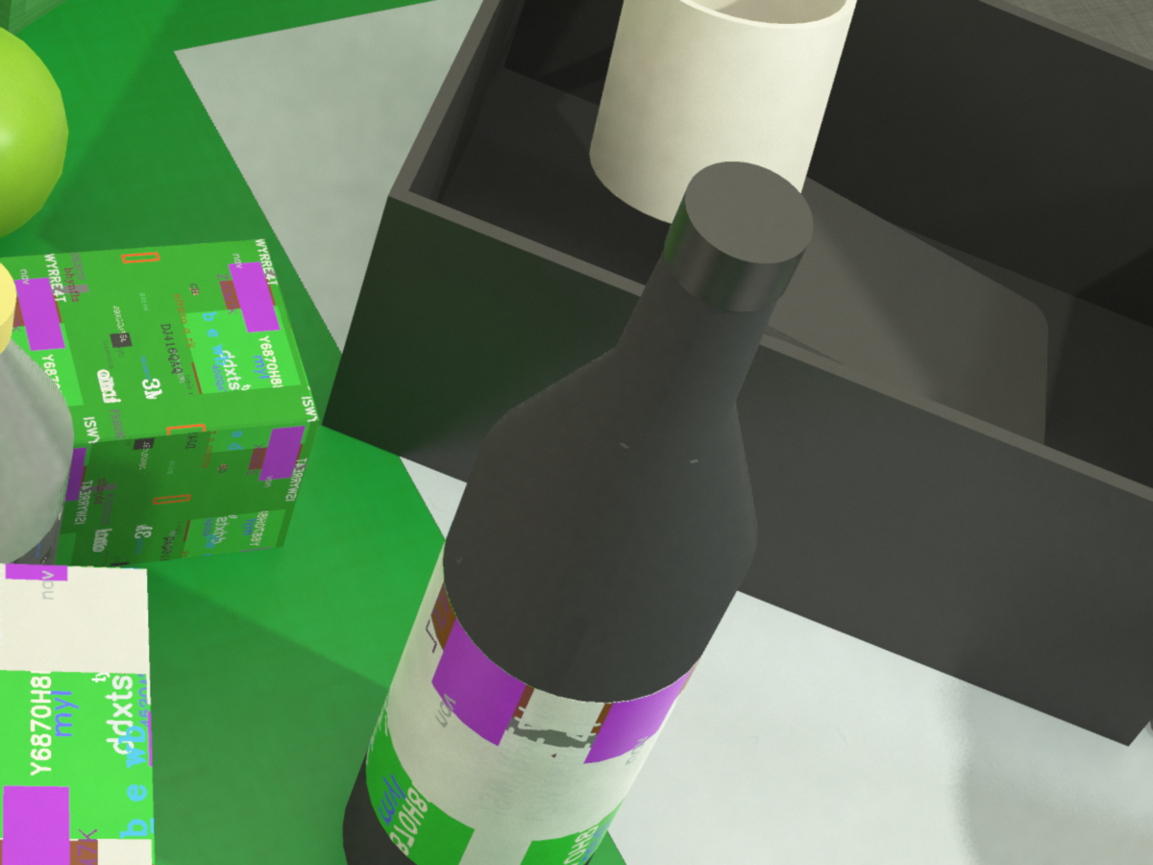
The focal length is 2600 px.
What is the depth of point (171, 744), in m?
0.807
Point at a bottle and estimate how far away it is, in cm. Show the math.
Pixel: (585, 563)
Edge pixels: (467, 482), (739, 585)
Apparent size = sqrt((739 - 467)^2 + (585 - 482)^2) = 291 px
Actual size: about 7.4 cm
Distance from the camera = focal length * actual size / apparent size = 2600 * 7.4 / 291 = 66.1 cm
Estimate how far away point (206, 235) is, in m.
0.932
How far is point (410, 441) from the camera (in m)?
0.887
